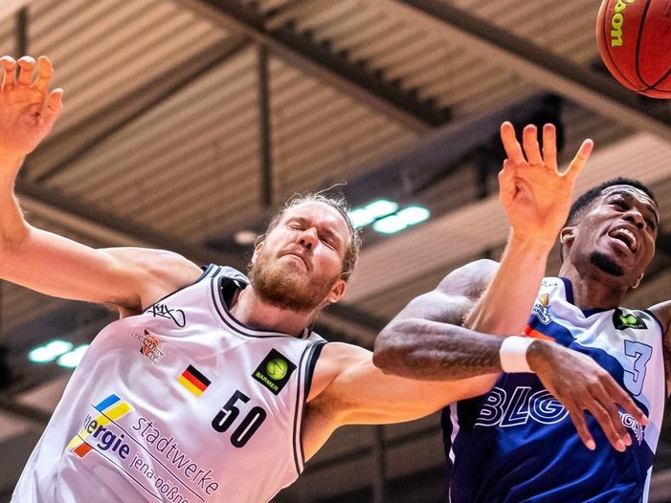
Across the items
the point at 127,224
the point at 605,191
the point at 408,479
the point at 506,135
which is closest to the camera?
the point at 506,135

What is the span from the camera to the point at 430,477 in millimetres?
19912

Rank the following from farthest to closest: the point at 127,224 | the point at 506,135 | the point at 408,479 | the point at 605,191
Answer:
the point at 408,479, the point at 127,224, the point at 605,191, the point at 506,135

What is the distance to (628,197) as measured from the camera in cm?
522

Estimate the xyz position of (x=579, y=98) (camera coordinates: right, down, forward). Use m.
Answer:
(1.82, -1.15, 11.40)

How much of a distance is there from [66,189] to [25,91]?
461 inches

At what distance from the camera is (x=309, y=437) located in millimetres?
4968

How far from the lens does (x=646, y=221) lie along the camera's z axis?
5.19 m

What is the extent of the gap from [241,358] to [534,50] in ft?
22.5

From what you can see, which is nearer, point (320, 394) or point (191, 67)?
point (320, 394)

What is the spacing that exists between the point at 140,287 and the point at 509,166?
1.35m

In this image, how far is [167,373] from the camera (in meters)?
4.86

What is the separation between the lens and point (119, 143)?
50.8 feet

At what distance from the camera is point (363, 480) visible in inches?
815

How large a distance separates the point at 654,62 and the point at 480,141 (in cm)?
727

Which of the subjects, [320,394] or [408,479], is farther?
[408,479]

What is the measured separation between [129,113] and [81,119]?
2.01 feet

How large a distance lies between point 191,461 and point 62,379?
42.3ft

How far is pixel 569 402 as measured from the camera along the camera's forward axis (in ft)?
13.2

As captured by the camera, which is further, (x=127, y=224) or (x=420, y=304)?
(x=127, y=224)

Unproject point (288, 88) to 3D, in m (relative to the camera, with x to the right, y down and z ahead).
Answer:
(-0.46, -1.60, 14.82)

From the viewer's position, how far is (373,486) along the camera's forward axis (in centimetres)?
2033

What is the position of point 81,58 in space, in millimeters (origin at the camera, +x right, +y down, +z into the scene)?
(-2417, -1839, 14295)
